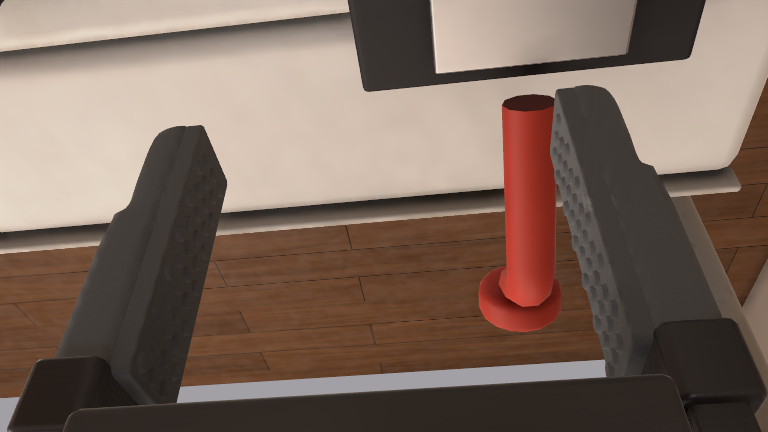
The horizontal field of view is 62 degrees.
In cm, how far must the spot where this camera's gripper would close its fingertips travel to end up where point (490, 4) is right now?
7.8

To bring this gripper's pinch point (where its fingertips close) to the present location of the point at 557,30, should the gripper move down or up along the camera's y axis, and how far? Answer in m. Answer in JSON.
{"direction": "up", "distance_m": 0.040}

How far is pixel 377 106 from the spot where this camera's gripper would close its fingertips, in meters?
0.187

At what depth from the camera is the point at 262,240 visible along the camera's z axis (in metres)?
1.785

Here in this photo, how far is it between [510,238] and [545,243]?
0.49 inches

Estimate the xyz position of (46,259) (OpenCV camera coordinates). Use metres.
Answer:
(-0.981, 0.126, 1.843)

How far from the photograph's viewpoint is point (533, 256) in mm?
225

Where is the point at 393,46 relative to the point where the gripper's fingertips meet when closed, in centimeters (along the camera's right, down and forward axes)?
(0.4, -3.9, 7.6)

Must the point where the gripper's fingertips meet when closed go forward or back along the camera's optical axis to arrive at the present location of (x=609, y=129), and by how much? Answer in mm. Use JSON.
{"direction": "back", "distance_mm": 20}

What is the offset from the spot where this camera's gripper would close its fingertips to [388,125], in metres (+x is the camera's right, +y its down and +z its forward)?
(0.003, -0.030, 0.192)

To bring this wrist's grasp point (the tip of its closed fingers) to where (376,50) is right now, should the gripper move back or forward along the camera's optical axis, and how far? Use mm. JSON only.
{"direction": "forward", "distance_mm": 77}

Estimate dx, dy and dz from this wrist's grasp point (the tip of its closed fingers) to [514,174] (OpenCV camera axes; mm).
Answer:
(45, 2, 84)

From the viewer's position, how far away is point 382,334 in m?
2.151

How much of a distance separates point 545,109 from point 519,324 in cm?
10.4

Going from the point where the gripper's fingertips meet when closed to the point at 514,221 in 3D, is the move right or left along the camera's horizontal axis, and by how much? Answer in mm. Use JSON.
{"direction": "right", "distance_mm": 46}

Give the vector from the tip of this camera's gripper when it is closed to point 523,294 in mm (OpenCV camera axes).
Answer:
(53, 45, 107)

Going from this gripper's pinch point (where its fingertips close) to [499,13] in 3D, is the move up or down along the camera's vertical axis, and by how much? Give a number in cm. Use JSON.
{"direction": "up", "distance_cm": 4.4}

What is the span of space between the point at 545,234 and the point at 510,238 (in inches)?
0.50

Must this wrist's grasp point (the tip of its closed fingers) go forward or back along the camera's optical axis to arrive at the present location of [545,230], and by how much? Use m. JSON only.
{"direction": "forward", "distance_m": 0.091}

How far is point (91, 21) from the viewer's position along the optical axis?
0.277 m
